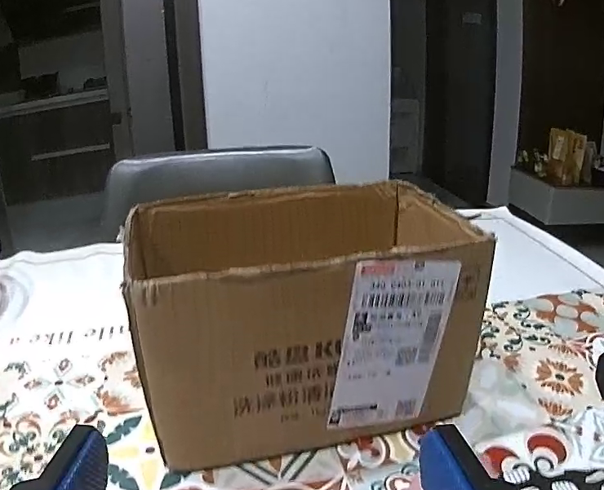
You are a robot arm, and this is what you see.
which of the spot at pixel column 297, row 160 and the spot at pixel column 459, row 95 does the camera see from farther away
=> The spot at pixel column 459, row 95
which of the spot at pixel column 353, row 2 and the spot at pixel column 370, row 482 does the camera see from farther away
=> The spot at pixel column 353, row 2
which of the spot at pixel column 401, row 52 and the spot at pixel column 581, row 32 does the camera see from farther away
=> The spot at pixel column 401, row 52
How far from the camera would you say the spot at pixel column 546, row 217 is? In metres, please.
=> 2.30 meters
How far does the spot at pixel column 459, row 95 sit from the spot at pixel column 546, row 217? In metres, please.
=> 1.22 meters
